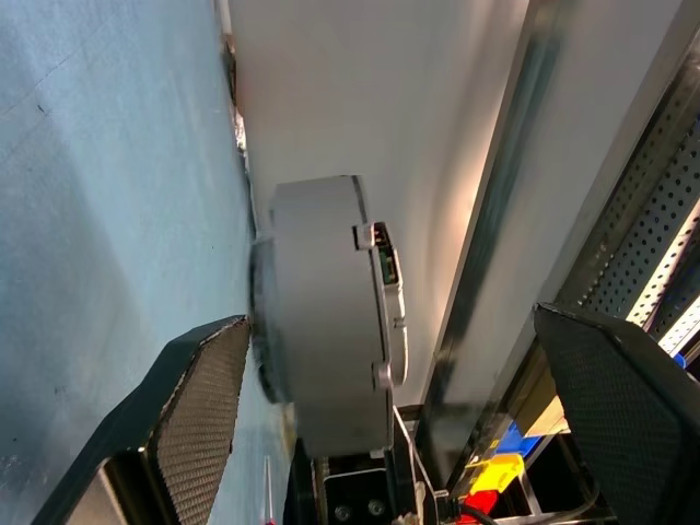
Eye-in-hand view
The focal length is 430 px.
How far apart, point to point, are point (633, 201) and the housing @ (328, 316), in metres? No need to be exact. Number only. 0.74
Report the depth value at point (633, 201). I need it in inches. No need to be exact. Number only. 27
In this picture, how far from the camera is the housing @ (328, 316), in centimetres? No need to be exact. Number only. 10
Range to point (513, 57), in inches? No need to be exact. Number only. 28
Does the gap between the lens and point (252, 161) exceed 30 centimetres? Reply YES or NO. YES.
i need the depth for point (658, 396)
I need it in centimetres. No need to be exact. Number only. 6
